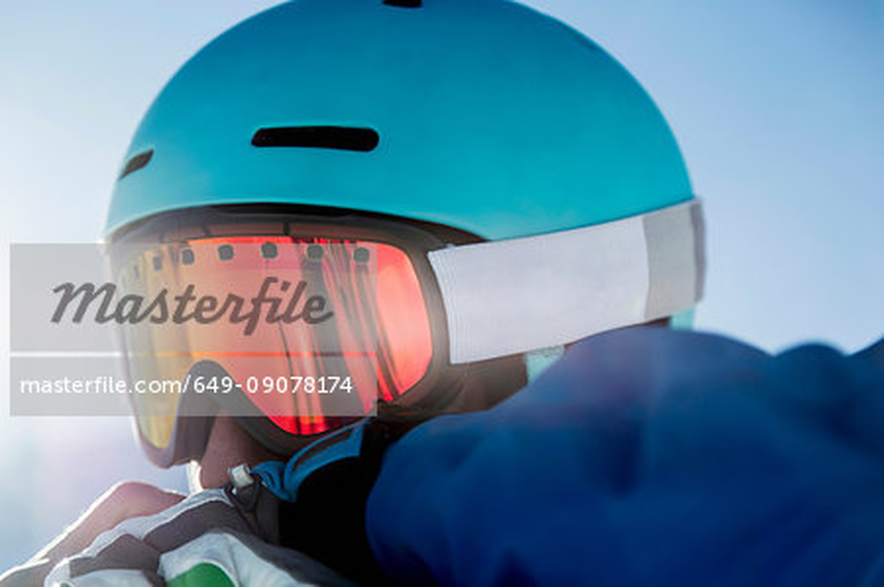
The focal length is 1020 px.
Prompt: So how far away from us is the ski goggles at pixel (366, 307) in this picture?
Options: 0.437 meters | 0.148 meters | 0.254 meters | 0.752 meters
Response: 0.437 meters

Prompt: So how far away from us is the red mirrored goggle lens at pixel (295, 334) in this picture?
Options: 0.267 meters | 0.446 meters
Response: 0.446 meters

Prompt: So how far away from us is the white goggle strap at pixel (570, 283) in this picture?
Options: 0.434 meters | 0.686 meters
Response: 0.434 meters

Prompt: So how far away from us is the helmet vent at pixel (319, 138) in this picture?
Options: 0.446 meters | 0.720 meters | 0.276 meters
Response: 0.446 meters

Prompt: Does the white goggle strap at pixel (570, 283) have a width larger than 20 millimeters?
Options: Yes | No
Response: Yes

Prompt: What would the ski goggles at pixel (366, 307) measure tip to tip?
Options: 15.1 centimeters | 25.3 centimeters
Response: 25.3 centimeters

